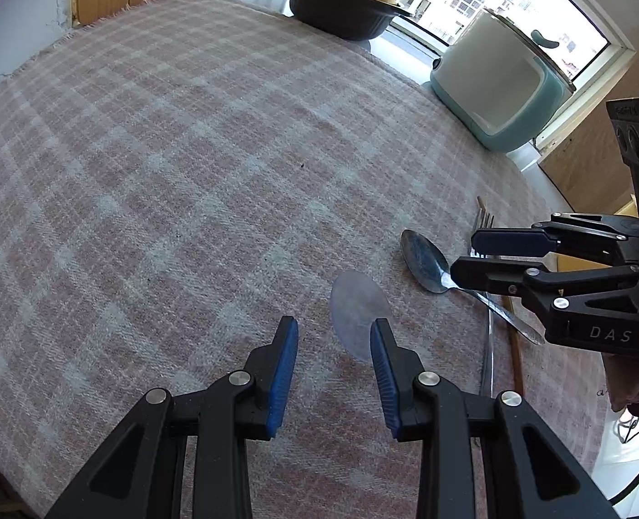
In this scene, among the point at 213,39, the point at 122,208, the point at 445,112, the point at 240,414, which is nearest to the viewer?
the point at 240,414

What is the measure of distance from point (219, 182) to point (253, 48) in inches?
7.20

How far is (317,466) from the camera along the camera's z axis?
0.355ft

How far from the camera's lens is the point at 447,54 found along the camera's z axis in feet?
0.87

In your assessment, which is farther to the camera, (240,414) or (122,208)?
(122,208)

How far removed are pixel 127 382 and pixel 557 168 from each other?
1.988 ft

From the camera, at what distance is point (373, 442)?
0.395 feet

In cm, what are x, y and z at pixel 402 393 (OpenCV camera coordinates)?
(2.4, 3.9, 7.3)

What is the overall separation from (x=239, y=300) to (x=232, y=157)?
9.0 centimetres

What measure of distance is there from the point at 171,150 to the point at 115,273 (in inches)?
3.27

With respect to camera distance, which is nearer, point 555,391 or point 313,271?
point 313,271

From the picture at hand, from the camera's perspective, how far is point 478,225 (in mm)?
211

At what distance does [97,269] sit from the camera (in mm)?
110

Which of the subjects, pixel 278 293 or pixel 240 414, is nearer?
pixel 240 414

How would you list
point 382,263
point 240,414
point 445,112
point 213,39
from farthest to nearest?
point 445,112, point 213,39, point 382,263, point 240,414

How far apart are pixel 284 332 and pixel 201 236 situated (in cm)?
6.9

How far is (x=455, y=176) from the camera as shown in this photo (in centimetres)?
22.9

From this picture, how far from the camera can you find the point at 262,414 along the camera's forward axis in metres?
0.07

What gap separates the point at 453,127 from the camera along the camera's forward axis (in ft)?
0.90

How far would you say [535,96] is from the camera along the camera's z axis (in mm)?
181

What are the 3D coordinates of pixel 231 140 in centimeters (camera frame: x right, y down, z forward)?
(-5.8, -7.7, 16.5)

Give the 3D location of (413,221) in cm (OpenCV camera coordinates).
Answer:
(6.6, -2.7, 18.7)

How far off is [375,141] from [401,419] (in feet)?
0.66
